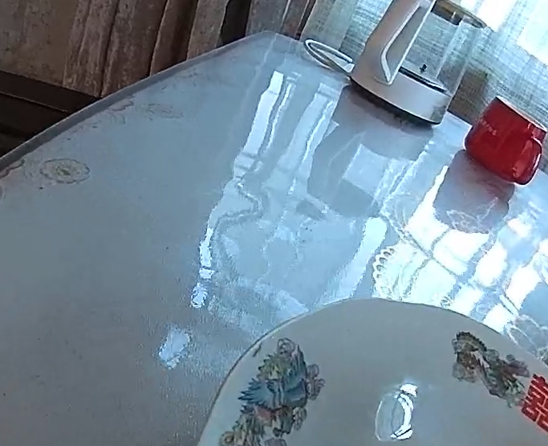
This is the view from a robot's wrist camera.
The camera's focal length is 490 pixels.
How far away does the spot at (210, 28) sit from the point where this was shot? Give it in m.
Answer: about 0.932 metres
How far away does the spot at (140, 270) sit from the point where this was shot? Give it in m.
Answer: about 0.198 metres
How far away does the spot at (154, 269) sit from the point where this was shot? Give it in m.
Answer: about 0.202 metres
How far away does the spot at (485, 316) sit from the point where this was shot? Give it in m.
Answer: about 0.278 metres
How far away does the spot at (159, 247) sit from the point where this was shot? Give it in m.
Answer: about 0.216 metres
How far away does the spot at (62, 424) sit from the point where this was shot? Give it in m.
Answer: about 0.129 metres
